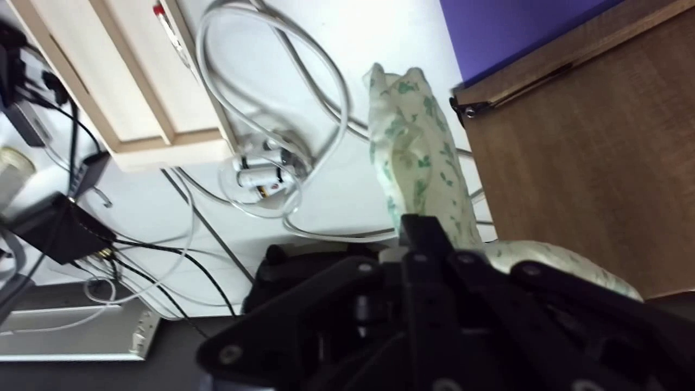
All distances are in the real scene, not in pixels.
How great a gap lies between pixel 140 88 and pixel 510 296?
0.563 metres

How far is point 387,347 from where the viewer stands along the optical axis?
0.091 meters

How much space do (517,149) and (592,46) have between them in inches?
4.52

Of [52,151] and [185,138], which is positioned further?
[52,151]

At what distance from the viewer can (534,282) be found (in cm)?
11.6

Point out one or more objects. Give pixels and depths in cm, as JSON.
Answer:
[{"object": "light grey-white table", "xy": [347, 184], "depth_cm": 61.4}]

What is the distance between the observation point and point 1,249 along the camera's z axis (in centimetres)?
83.4

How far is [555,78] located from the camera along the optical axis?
413 mm

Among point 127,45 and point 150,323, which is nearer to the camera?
point 127,45

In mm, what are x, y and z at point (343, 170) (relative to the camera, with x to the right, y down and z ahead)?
(-9, -41, 594)

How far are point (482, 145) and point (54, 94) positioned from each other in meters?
0.595

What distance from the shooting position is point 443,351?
0.257 ft

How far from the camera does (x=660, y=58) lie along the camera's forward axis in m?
0.356

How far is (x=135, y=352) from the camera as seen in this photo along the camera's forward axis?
3.123 ft

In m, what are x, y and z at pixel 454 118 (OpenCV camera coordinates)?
(0.134, -0.102, 0.511)

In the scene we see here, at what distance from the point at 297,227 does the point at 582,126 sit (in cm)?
46.7

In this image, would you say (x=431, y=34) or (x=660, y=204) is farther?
(x=431, y=34)

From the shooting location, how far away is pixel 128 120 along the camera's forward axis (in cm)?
57.9
